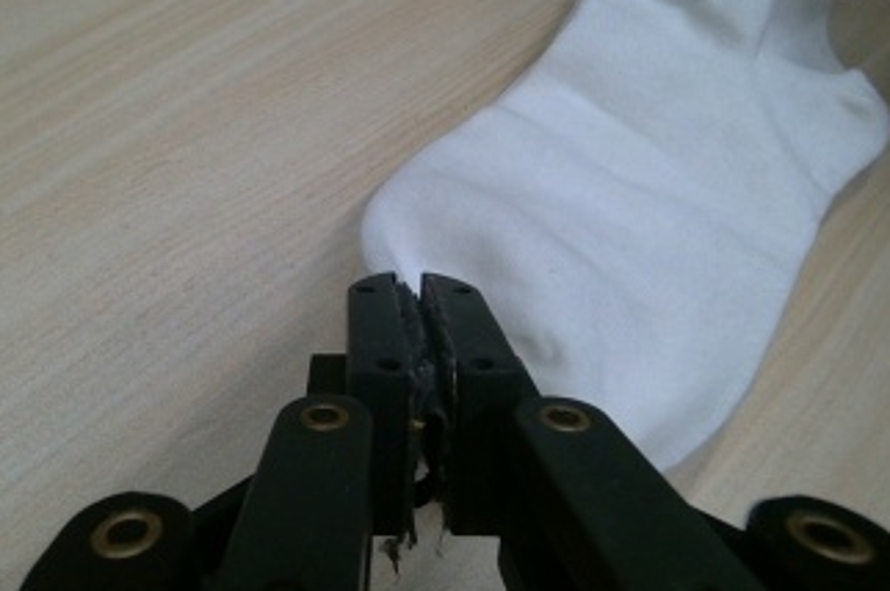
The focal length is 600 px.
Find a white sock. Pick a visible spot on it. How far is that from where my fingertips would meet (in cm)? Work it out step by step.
Where the fingertips would meet: at (407, 335), depth ≈ 11.4 cm
White sock: at (623, 197), depth ≈ 14.4 cm
Ahead = object depth − fingertip depth = 14.4 − 11.4 = 3.0 cm
Right of the fingertips ≈ 5.4 cm
Down from the fingertips ≈ -3.1 cm
Distance = √(ahead² + right² + down²) = √(3.0² + 5.4² + (-3.1)²) = 6.9 cm
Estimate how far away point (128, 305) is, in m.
0.121
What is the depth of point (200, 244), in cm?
13.0
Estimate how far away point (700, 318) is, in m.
0.124
